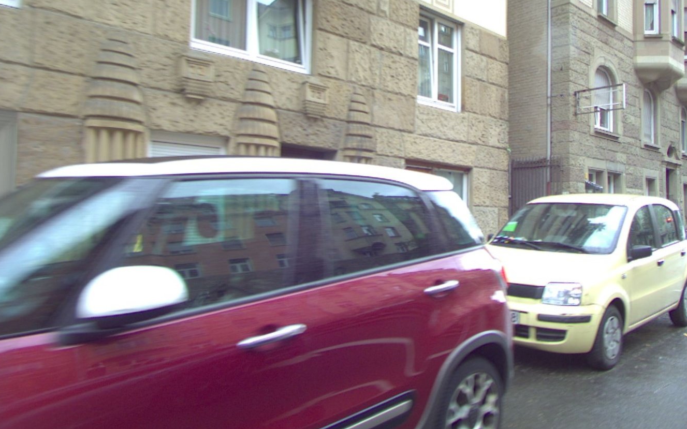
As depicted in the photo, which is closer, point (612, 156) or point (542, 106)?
point (542, 106)

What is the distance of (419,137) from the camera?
30.6ft

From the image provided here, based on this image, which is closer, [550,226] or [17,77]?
[17,77]

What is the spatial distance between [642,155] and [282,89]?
13.6m

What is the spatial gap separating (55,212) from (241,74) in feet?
18.5

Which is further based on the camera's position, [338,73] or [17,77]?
[338,73]

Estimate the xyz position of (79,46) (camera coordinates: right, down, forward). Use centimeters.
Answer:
(-293, -179, 562)

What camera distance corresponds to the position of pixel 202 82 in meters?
6.46

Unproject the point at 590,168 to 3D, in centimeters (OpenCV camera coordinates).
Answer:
(691, -124, 1428)

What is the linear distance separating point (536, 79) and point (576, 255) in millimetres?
10493

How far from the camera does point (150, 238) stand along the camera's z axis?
3234mm

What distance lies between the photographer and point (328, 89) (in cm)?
779

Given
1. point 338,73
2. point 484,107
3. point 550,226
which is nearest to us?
point 550,226

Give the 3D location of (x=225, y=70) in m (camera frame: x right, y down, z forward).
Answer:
(-1.57, -1.86, 6.80)

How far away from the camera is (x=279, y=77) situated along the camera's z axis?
7359 millimetres

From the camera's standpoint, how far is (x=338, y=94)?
26.5ft

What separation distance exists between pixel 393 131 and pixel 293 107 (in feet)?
7.01

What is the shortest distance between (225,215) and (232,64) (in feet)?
17.7

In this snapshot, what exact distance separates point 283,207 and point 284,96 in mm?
5592

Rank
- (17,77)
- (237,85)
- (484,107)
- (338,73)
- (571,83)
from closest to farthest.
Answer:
(17,77) < (237,85) < (338,73) < (484,107) < (571,83)

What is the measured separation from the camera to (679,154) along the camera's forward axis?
18.5 m

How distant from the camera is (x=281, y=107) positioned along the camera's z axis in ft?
24.3

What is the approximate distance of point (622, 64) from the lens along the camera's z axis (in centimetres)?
1518
